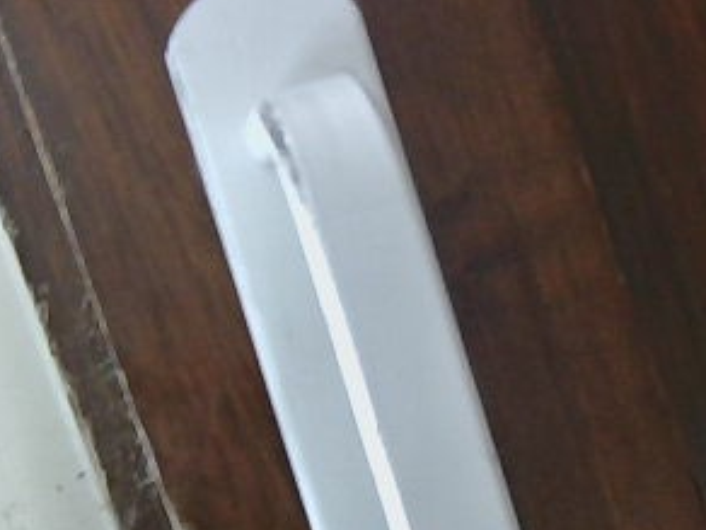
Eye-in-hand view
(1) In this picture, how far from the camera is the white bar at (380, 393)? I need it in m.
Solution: 0.143m
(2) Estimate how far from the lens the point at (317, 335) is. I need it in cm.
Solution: 17.2cm
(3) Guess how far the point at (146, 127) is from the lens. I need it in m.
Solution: 0.223m
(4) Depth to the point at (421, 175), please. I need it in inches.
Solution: 9.0in
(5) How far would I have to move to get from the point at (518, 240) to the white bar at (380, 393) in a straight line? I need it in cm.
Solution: 9.4cm
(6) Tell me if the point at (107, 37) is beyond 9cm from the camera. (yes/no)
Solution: yes
